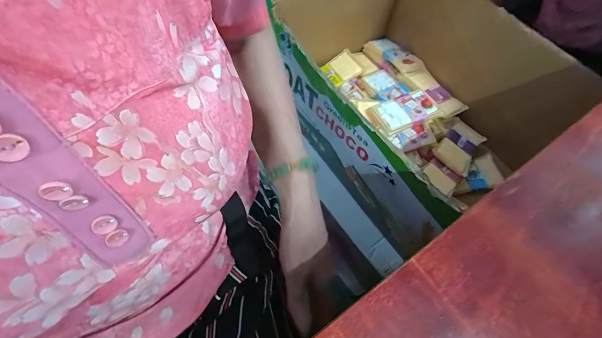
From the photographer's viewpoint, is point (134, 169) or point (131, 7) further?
point (134, 169)

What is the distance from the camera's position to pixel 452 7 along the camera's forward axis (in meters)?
0.654

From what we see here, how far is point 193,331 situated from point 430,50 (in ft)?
2.567

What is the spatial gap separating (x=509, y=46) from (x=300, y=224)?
1.872 feet

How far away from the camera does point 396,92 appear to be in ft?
2.231

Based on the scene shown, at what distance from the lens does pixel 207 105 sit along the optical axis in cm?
20.1

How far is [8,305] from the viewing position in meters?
0.153

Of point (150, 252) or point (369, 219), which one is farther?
point (369, 219)

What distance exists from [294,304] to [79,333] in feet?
0.548

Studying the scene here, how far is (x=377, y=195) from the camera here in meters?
0.507

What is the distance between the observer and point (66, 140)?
139 mm

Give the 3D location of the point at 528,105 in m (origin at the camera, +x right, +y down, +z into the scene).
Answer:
(0.440, -0.124, 0.577)

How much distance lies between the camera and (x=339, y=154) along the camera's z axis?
55.1 cm

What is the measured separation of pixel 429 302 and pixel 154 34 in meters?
0.215

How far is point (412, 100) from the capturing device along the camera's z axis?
2.027 feet

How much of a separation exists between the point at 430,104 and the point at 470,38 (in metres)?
0.182

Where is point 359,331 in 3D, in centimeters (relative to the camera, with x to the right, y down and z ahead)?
(3.3, 9.1, 16.7)

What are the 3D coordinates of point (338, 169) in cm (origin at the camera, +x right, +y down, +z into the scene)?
(7.4, 0.1, 59.3)

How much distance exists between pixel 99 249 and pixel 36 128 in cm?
8.4

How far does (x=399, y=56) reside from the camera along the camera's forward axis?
71.3 centimetres

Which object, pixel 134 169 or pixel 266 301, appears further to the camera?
pixel 266 301

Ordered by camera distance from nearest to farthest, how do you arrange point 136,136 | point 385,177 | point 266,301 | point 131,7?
point 131,7 → point 136,136 → point 266,301 → point 385,177

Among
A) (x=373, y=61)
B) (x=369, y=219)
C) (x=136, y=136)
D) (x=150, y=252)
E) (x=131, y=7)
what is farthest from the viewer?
(x=373, y=61)
